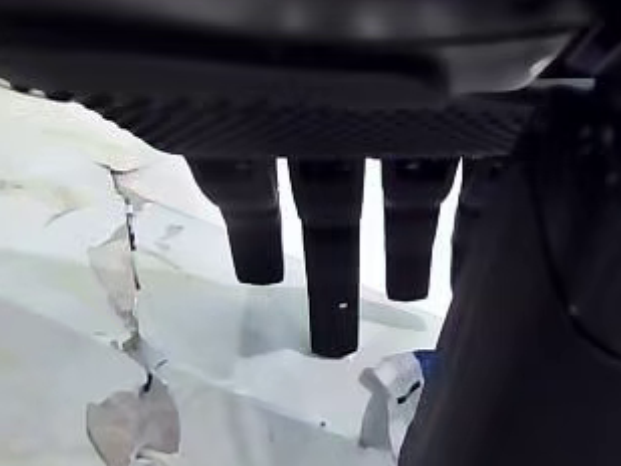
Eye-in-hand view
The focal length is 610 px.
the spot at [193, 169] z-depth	118 mm
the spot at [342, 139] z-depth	78 mm
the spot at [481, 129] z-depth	69 mm
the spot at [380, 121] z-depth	73 mm
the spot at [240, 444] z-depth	181 mm
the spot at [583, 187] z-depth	45 mm
